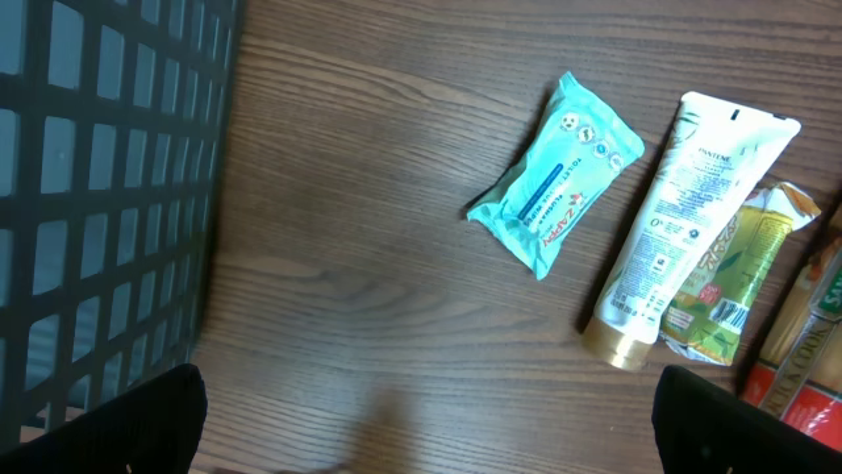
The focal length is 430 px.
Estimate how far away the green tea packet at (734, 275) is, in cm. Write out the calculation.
True size ≈ 14.0 cm
Opposite edges: (687, 356), (789, 183)
Size in pixels = √((789 − 687)² + (356 − 183)²) = 201 px
Depth = focal length × true size / size in pixels = 430 × 14.0 / 201 = 30.0 cm
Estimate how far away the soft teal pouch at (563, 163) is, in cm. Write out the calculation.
True size ≈ 12.3 cm
Opposite edges: (502, 241), (608, 107)
Size in pixels = √((608 − 502)² + (241 − 107)²) = 171 px
Depth = focal length × true size / size in pixels = 430 × 12.3 / 171 = 30.9 cm
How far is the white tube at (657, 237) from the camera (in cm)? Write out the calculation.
True size ≈ 21.1 cm
Opposite edges: (585, 346), (745, 107)
Size in pixels = √((745 − 585)² + (346 − 107)²) = 288 px
Depth = focal length × true size / size in pixels = 430 × 21.1 / 288 = 31.5 cm
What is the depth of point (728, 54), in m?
0.325
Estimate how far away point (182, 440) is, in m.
0.087
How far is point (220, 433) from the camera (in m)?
0.372
